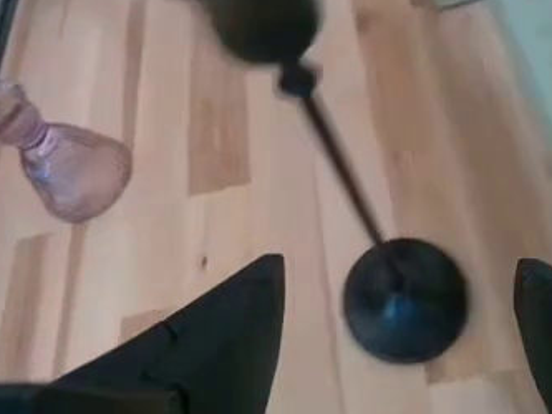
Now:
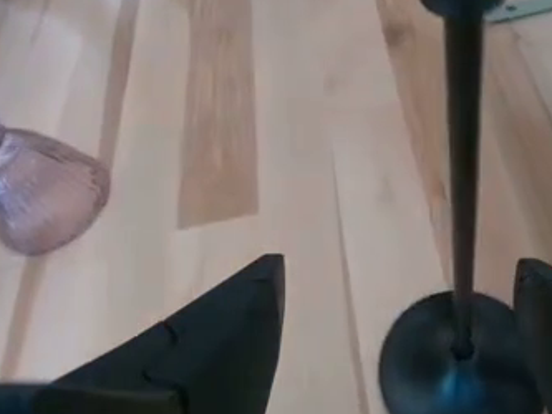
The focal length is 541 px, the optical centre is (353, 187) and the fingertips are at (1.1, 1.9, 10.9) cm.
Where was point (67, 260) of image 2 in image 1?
[103, 225]
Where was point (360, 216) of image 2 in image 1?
[331, 182]
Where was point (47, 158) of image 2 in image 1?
[81, 145]
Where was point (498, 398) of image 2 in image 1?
[427, 314]
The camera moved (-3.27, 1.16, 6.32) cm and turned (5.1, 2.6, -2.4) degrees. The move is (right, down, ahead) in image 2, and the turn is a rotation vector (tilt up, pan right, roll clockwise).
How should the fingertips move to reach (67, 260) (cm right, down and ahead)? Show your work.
In image 1: (103, 225)
Lens distortion: small
Corrected for the turn = (103, 225) rotated by (-5.1, -2.6, 2.4) degrees = (68, 264)
Disparity in y = 264 - 260 = 4 px, too small to triangulate
Depth: about 28.8 cm
Right of the camera: about -15.4 cm
Down from the camera: about 3.9 cm
From the fingertips = (right, down, depth) - fingertips = (-15.4, 3.9, 28.8) - (1.1, 1.9, 10.9) = (-16.5, 2.0, 17.9) cm
Would closing now pinch that exact spot? no
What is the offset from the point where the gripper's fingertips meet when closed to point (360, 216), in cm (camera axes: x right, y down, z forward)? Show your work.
In image 1: (331, 182)
Lens distortion: small
Corrected for the turn = (331, 182) rotated by (-5.1, -2.6, 2.4) degrees = (305, 229)
Disparity in x = 305 - 360 = -55 px
Pixels from centre = 305 - 353 = -48 px
Depth = (focal length * move right - pixels from centre * move ahead) / disparity = (541 * (-3.27) - (-48) * 6.32) / (-55) = (-1769.07 - (-303.36)) / (-55) = -1465.71 / (-55) = 26.6 cm
Right of the camera = (x - centre x) * depth / focal length = (360 - 353) * 26.6 / 541 = 0.3 cm
Down from the camera = (y - centre y) * depth / focal length = (216 - 187) * 26.6 / 541 = 1.4 cm
From the fingertips = (right, down, depth) - fingertips = (0.3, 1.4, 26.6) - (1.1, 1.9, 10.9) = (-0.8, -0.5, 15.7) cm
Would closing now pinch that exact spot? no
